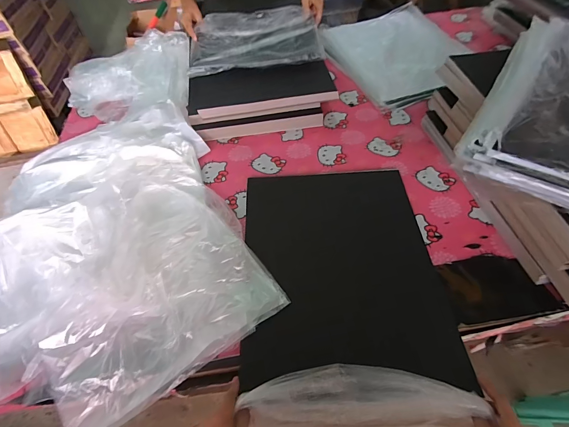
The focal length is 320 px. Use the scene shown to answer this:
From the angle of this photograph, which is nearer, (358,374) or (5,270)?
(358,374)

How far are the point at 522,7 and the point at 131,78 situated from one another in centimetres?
135.7

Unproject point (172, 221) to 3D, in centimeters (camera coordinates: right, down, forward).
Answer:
(-26.5, 1.9, 73.5)

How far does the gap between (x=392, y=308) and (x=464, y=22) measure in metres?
1.30

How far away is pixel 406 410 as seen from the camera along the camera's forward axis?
0.47m

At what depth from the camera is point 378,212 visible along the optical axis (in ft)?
2.46

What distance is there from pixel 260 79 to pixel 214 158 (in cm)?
28.0

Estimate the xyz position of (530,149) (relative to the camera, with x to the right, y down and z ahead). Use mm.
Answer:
(402, -105, 539)

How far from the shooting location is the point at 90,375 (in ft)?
1.75

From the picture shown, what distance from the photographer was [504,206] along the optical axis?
2.199 feet

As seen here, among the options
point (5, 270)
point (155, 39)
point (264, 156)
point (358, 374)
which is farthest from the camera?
point (155, 39)

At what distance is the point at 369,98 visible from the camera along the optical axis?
1.02 m

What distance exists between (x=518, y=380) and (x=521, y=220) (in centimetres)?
112.8

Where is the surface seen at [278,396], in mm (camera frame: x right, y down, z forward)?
(-10, 279, 475)

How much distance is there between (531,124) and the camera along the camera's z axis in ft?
1.90

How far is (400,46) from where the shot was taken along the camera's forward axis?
1.20m

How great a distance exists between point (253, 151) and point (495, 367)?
138.6cm

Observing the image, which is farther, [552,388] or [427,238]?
[552,388]

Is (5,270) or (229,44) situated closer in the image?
(5,270)

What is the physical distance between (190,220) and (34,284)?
34.0 cm

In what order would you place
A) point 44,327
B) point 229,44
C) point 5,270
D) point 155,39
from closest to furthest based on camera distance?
point 44,327 < point 5,270 < point 229,44 < point 155,39

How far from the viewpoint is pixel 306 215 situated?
0.76 m

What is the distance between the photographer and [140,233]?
66.4 cm
